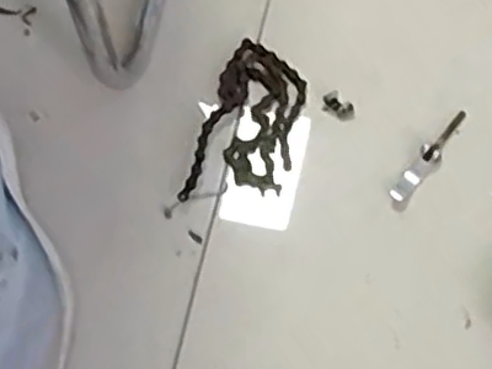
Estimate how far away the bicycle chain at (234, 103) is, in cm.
67.3
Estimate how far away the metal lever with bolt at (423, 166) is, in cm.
65.5
